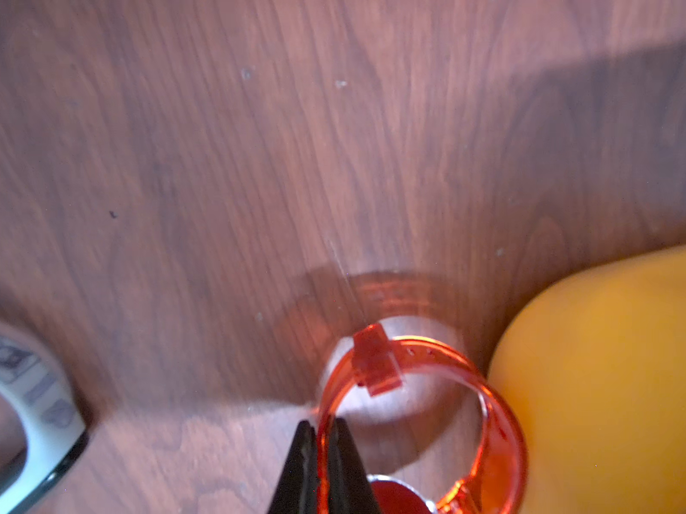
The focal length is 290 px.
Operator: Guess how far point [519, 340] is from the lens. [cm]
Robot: That's 9.8 centimeters.
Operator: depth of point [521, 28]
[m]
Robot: 0.086 meters from the camera.
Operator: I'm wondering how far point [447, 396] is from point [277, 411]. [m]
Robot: Straight line: 0.065 meters.
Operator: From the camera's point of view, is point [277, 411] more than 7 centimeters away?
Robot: yes
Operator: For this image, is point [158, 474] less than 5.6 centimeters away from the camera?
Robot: no
